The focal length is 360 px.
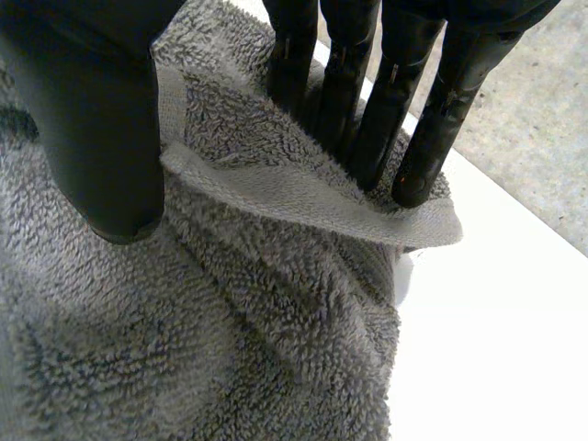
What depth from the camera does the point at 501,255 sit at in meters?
0.312

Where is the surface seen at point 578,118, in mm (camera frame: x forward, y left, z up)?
(442, -354, 121)

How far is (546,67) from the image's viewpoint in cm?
44.6

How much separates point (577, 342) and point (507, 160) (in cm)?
30.1

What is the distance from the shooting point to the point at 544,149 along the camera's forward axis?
1.539 feet

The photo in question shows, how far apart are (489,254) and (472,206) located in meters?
0.093

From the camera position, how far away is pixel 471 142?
0.517 m

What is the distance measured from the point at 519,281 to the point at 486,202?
14.7cm

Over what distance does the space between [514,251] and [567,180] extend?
0.208 metres

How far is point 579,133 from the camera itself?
1.458 ft

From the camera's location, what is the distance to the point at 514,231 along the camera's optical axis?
389mm

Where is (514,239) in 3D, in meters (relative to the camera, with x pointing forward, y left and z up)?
(0.368, -0.229, -0.022)

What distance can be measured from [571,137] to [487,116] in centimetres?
10.2

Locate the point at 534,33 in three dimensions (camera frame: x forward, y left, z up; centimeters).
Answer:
(44.5, -30.2, 22.8)

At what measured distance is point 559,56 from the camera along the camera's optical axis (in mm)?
437

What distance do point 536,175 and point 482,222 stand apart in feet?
0.649

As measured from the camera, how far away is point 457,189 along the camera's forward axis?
397 mm

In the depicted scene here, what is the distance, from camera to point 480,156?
515mm
